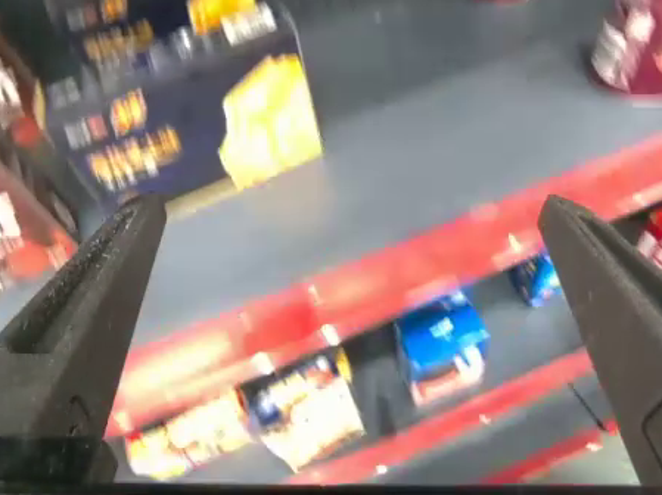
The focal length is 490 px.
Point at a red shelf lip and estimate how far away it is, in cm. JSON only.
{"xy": [348, 298], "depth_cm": 30.5}
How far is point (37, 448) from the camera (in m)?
0.06
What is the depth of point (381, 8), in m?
0.47
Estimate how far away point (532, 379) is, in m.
0.64
